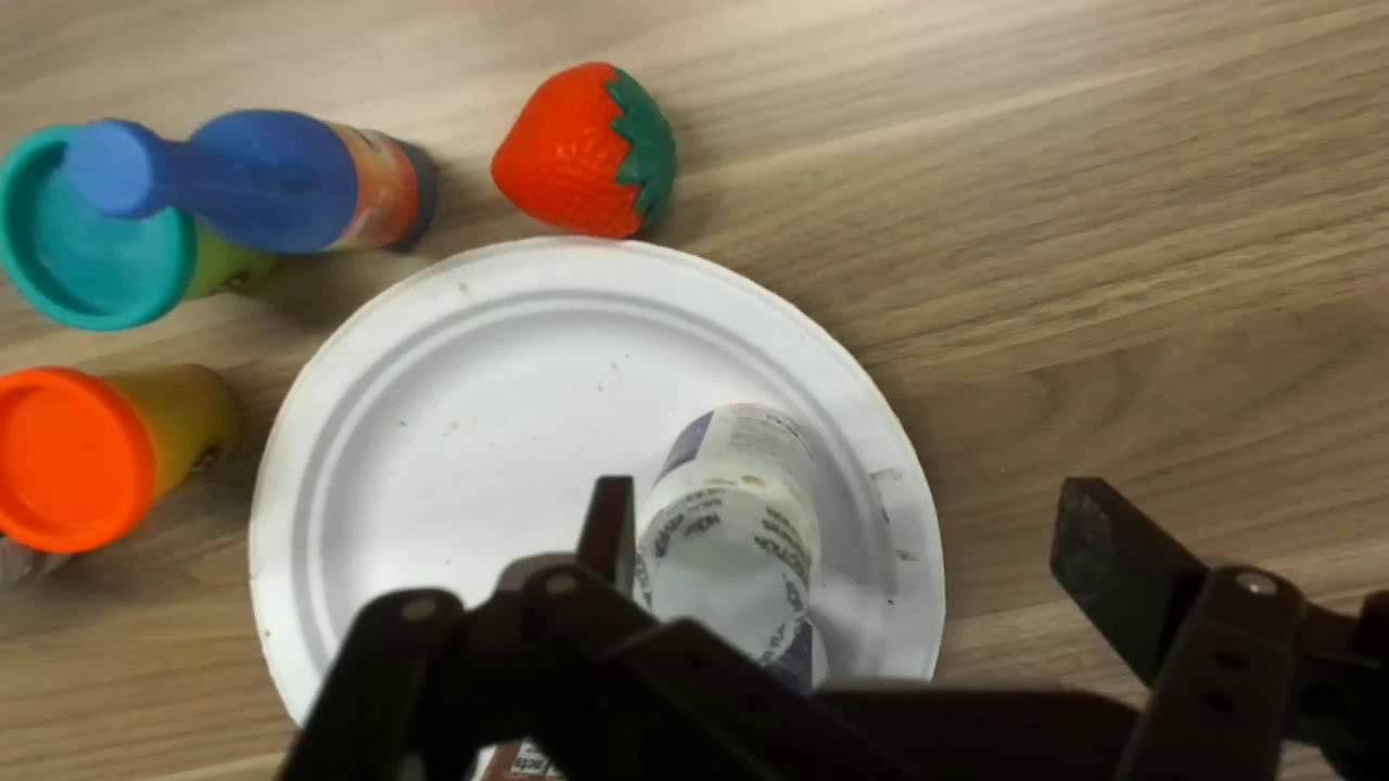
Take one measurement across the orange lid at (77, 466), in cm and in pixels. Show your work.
True size ≈ 5.0 cm
Edges: (77, 371), (77, 551)
Size in the image = 551 − 371 = 180 px
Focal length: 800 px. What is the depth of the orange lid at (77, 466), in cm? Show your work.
Depth = focal length × true size / size in the image = 800 × 5.0 / 180 = 22.2 cm
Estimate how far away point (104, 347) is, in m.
0.265
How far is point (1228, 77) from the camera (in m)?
0.222
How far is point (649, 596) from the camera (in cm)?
17.4
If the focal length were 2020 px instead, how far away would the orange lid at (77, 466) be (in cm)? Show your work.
Depth = focal length × true size / size in the image = 2020 × 5.0 / 180 = 56.1 cm
